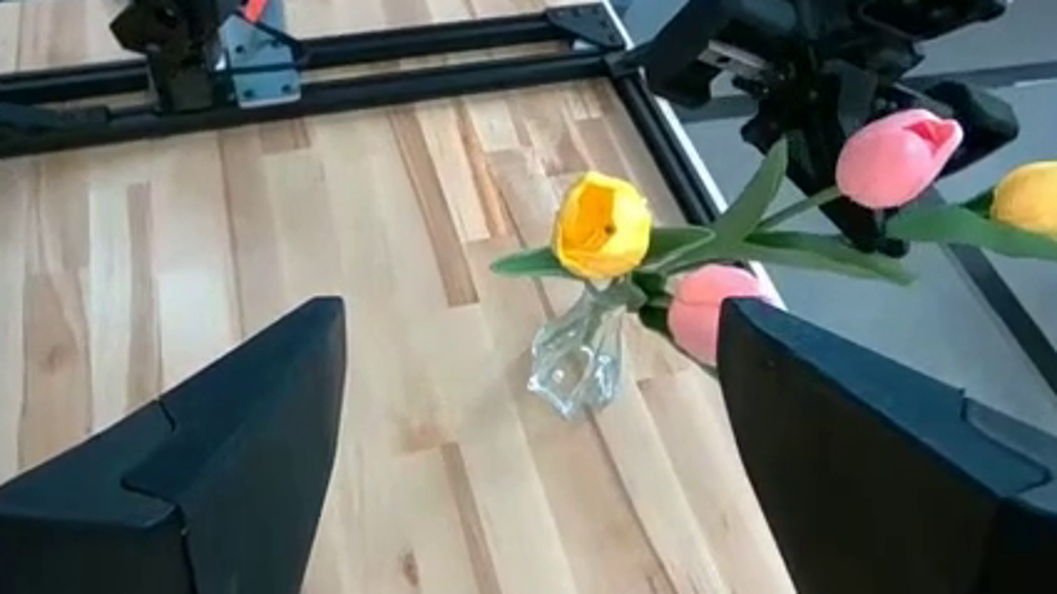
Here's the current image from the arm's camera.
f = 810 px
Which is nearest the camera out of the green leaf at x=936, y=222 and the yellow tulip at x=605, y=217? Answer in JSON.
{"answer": "yellow tulip"}

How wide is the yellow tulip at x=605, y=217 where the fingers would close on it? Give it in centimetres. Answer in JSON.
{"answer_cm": 3.1}

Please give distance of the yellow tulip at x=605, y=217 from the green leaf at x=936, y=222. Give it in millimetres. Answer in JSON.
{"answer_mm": 151}

